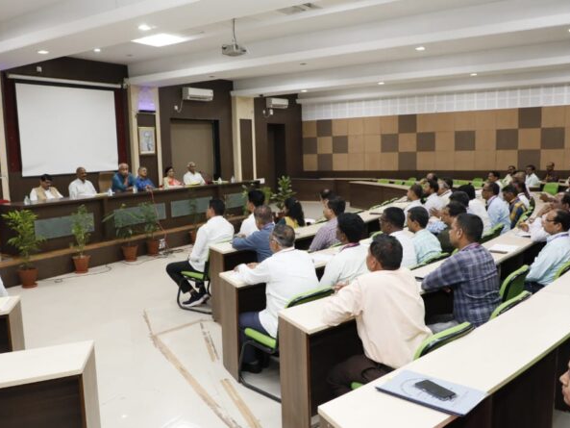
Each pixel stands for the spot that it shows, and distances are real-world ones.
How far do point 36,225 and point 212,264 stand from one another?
336cm

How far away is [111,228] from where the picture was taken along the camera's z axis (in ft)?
26.3

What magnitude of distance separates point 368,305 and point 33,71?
8532mm

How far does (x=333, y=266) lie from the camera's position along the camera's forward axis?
3464 millimetres

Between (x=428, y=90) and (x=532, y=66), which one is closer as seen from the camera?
(x=532, y=66)

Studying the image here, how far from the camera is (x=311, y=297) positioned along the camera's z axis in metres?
3.17

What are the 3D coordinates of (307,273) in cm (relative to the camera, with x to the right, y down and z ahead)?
(15, 42, 350)

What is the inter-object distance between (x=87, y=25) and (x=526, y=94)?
11.3 m

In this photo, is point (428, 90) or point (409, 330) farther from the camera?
point (428, 90)

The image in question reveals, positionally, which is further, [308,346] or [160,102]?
[160,102]

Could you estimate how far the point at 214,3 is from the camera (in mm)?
5136

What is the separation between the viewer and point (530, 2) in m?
6.68

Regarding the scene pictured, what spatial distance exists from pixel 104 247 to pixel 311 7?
4.65m

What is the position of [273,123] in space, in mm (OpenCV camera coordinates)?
(-358, -2763, 15309)

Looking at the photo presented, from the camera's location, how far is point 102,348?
14.4 ft

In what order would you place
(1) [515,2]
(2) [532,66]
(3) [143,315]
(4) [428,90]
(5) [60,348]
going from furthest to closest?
(4) [428,90] > (2) [532,66] > (1) [515,2] > (3) [143,315] > (5) [60,348]

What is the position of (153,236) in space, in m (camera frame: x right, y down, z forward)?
(-2.23, 0.37, 8.39)

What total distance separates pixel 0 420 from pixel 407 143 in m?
13.8

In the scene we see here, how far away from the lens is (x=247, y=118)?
13.9 metres

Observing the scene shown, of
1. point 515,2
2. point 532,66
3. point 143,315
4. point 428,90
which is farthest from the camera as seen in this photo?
point 428,90

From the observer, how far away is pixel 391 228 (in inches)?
170

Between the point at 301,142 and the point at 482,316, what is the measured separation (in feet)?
44.9

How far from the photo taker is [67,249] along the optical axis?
7334mm
